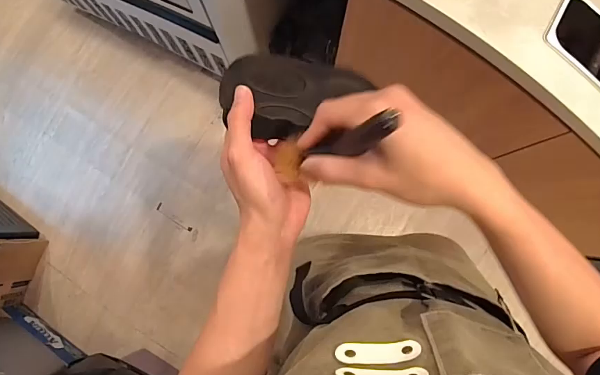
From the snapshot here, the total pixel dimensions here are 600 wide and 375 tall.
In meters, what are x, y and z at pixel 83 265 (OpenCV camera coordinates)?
(-0.820, 0.260, 1.447)

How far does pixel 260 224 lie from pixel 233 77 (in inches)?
6.86

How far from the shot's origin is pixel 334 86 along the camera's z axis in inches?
18.97

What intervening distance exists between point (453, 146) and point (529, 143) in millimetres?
516

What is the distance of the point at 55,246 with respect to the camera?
4.809ft

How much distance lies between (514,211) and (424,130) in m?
0.094

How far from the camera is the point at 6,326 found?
1.202 meters

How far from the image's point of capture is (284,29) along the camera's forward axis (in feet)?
4.168

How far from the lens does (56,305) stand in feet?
4.674

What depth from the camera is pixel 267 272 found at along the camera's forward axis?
1.253ft

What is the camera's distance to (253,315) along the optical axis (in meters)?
0.380

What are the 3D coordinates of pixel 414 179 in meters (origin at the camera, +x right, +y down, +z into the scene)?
(0.083, -0.007, 0.304)

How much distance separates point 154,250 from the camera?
146.2 centimetres

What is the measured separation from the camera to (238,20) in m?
1.013

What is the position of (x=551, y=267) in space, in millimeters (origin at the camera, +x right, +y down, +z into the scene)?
(202, 58, 297)
